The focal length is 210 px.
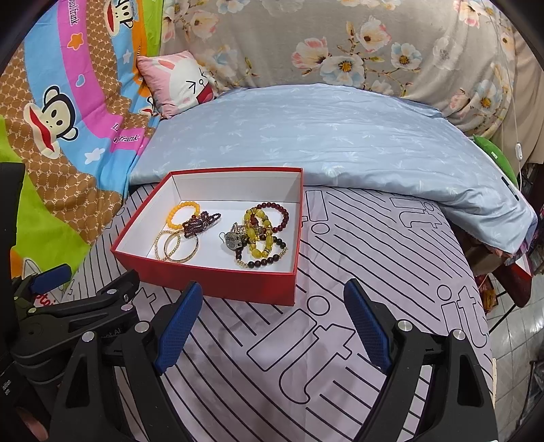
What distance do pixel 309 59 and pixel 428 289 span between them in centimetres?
103.9

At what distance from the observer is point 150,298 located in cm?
23.0

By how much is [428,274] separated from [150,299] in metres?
0.369

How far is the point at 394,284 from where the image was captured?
22.2cm

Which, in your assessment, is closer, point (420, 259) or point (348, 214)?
point (420, 259)

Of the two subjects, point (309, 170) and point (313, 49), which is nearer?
point (309, 170)

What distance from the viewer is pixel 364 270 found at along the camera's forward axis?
0.242 metres

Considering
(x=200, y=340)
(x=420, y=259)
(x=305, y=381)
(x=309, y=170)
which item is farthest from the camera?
(x=309, y=170)

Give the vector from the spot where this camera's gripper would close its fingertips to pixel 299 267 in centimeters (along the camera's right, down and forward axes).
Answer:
(3.1, 1.0, 12.6)

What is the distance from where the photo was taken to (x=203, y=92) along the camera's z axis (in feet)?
2.693

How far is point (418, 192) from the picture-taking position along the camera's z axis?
0.326m

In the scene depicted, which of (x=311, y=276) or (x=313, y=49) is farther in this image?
(x=313, y=49)

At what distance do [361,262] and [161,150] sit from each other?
52.3 centimetres

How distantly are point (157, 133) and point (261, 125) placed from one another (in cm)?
36.6

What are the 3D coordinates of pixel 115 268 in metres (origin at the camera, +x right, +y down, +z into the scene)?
(-0.249, 0.063, 0.262)

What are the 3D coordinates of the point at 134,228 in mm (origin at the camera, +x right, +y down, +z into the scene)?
(-195, 0, 252)

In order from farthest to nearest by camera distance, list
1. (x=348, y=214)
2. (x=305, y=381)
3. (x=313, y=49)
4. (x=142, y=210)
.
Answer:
(x=313, y=49), (x=348, y=214), (x=142, y=210), (x=305, y=381)

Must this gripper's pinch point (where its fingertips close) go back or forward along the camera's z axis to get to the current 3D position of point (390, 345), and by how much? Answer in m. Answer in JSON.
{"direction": "back", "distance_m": 0.065}

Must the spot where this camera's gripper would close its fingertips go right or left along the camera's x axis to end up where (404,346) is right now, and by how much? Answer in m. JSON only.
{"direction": "right", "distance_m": 0.050}

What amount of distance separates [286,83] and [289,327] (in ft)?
3.551

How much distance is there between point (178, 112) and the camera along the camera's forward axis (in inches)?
29.13

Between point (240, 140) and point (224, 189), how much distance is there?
0.183 metres

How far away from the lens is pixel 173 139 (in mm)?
518

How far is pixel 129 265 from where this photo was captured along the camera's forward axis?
216 millimetres

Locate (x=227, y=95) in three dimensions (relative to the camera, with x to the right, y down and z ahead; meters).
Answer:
(-0.217, -0.642, 0.853)

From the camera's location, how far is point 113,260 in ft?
0.893

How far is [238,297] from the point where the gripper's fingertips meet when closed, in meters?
0.108
